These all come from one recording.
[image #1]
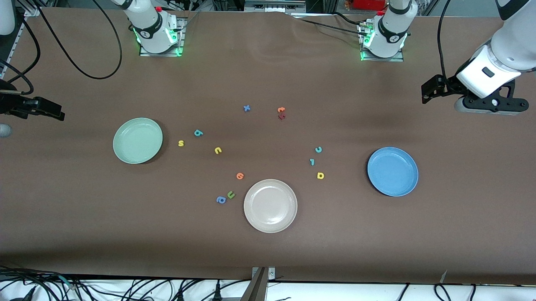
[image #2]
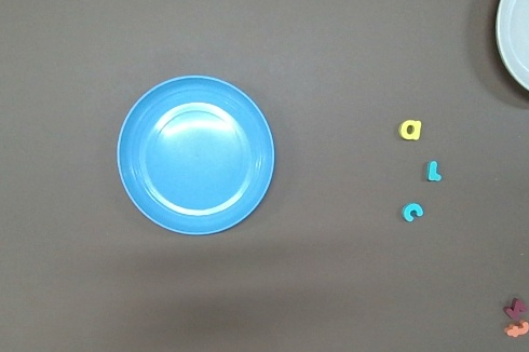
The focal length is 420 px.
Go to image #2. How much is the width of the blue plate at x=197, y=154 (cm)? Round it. 20 cm
